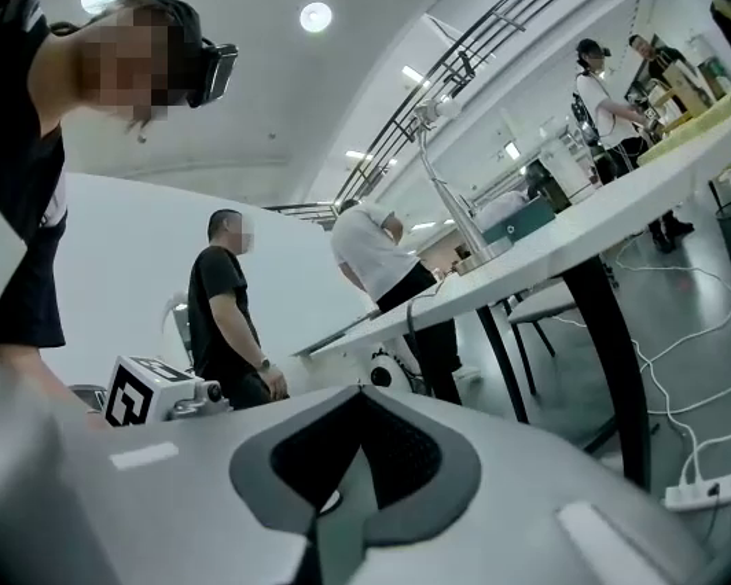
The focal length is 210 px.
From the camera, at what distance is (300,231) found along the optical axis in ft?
7.875

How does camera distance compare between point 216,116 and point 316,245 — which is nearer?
point 316,245

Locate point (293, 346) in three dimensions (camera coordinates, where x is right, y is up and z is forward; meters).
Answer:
(-0.676, -0.513, 1.871)

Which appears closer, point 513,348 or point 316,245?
point 513,348

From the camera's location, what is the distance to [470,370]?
149.6cm

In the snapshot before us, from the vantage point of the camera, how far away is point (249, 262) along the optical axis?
6.208 feet

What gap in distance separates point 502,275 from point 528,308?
936 mm

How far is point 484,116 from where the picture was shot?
2.106 meters

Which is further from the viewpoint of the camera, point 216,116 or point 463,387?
point 216,116

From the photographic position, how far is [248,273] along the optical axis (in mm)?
1852

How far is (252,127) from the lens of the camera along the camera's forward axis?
3896 mm

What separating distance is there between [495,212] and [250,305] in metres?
1.927

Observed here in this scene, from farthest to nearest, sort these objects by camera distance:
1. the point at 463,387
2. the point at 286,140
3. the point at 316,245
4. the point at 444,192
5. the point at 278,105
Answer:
1. the point at 286,140
2. the point at 278,105
3. the point at 316,245
4. the point at 463,387
5. the point at 444,192

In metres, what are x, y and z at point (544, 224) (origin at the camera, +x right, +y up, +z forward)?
(0.473, 0.175, 0.431)

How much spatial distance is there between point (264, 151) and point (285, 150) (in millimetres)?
607

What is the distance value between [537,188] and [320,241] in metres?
2.299

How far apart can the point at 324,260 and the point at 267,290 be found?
2.663 ft

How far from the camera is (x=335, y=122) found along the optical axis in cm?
398.4

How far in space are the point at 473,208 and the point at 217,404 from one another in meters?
3.530

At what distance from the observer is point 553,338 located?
1.125 metres

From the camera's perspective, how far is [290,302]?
201.4cm

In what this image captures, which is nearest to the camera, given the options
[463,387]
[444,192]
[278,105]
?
[444,192]

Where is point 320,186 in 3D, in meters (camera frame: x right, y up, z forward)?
(-1.541, 3.660, 6.570)
